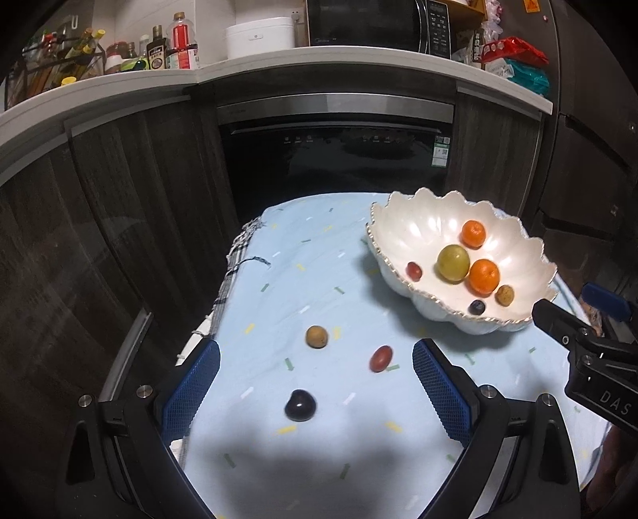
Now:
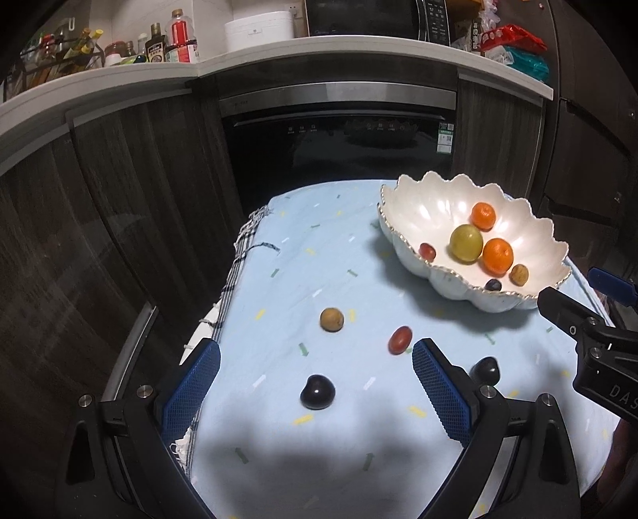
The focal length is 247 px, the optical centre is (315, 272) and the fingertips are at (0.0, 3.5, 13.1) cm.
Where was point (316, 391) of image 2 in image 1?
[299, 405]
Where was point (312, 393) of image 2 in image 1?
[295, 406]
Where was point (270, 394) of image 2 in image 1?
[256, 405]
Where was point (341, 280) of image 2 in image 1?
[328, 297]
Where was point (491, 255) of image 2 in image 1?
[477, 276]
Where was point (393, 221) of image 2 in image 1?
[381, 240]
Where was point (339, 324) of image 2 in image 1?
[323, 342]
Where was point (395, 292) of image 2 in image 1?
[379, 310]
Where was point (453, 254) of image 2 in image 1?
[440, 273]
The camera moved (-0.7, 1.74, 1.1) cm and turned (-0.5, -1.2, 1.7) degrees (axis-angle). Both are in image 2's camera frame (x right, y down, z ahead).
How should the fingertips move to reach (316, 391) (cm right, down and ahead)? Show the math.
In image 1: (299, 405)
Lens distortion: too large to triangulate
Estimated depth ≈ 17.2 cm
Right of the camera ≈ 0.1 cm
Down from the camera ≈ 9.0 cm
From the fingertips = (right, down, depth) - fingertips = (0.1, 9.0, 17.2) - (0.0, 3.5, 13.1) = (0.1, 5.5, 4.1) cm
Between the fingers? no
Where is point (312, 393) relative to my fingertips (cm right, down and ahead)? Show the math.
In image 1: (295, 406)
Lens distortion: too large to triangulate
Estimated depth ≈ 17.2 cm
Right of the camera ≈ -0.2 cm
Down from the camera ≈ 9.1 cm
From the fingertips = (right, down, depth) - fingertips = (-0.2, 9.1, 17.2) - (0.0, 3.5, 13.1) = (-0.2, 5.6, 4.1) cm
Between the fingers? no
